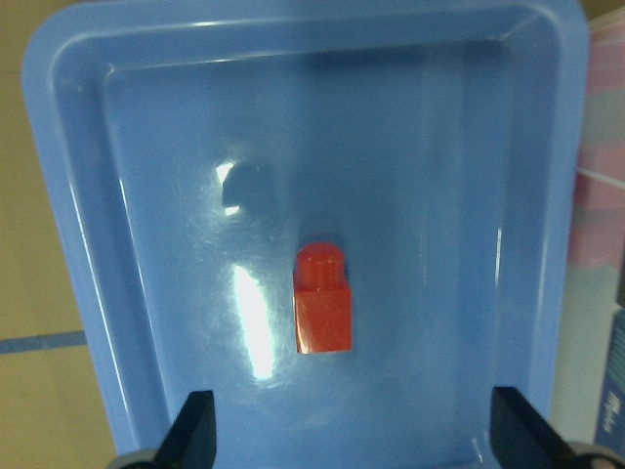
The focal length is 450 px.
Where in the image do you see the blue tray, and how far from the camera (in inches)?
column 147, row 195, 10 inches
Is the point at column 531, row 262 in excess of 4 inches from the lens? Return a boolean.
true
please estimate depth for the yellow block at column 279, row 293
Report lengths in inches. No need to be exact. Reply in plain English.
I'd need a view that shows the yellow block, and this one doesn't.
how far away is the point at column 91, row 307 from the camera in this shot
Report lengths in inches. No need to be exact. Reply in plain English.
The point at column 91, row 307 has a depth from the camera of 9 inches.
